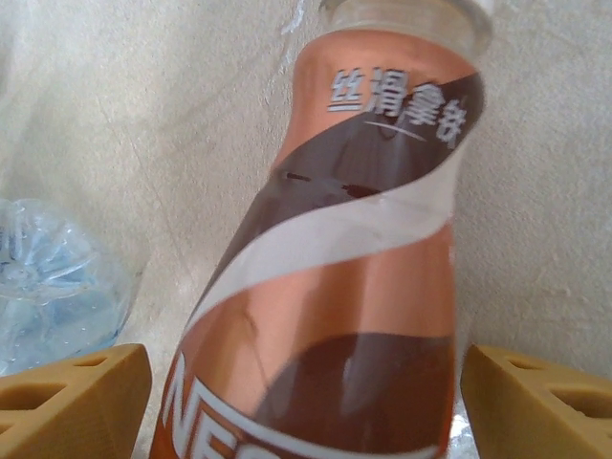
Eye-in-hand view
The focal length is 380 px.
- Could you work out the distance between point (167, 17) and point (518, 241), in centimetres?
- Around 11.7 cm.
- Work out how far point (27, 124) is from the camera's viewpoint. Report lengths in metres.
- It's about 0.144 m away.
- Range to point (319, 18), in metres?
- Its depth is about 0.098 m.
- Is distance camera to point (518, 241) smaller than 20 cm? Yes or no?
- yes
